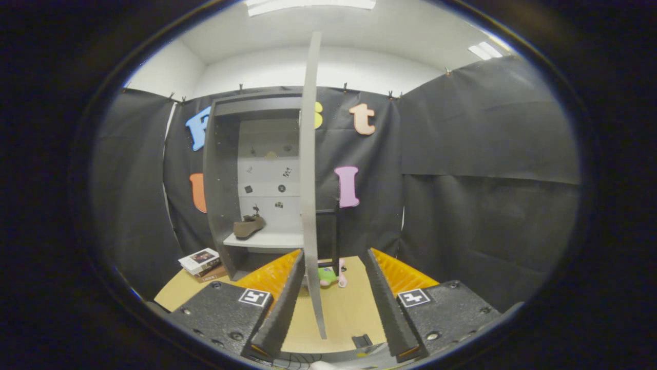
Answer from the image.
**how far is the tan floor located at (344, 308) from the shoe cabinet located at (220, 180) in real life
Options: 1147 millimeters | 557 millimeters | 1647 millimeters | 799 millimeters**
799 millimeters

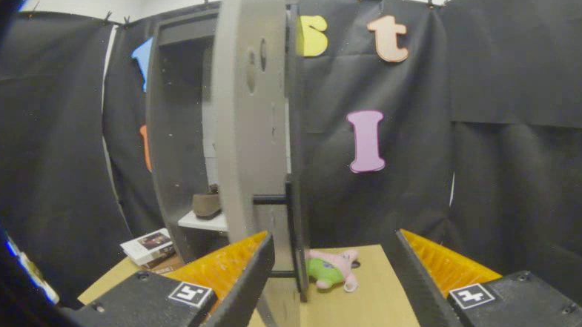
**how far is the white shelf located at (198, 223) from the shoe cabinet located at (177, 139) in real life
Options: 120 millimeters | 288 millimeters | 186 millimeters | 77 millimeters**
288 millimeters

